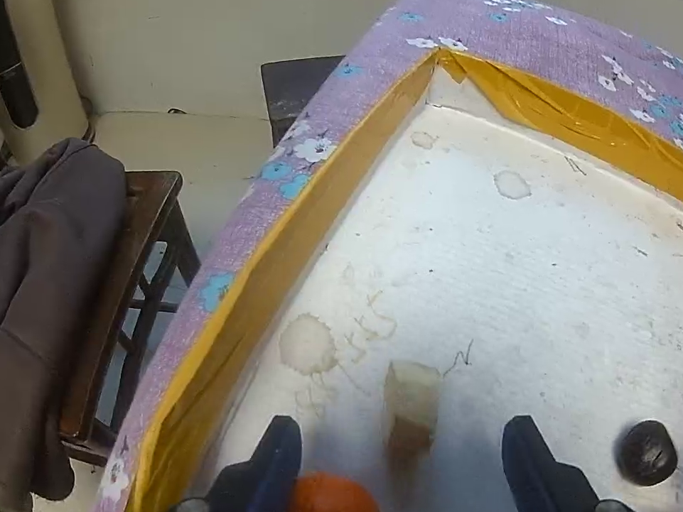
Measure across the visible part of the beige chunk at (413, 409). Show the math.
True span ≈ 1.5 cm
Edge pixels: (387, 409), (437, 409)
Span in the image = 437 − 387 = 50 px
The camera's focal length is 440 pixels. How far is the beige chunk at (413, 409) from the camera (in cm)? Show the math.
Distance = focal length × true span ÷ span in the image = 440 × 1.5 ÷ 50 = 13.2 cm
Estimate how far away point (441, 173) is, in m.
0.227
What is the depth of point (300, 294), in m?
0.171
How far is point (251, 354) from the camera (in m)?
0.144
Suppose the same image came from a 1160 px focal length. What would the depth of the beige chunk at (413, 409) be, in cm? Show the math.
Distance = focal length × true span ÷ span in the image = 1160 × 1.5 ÷ 50 = 34.8 cm
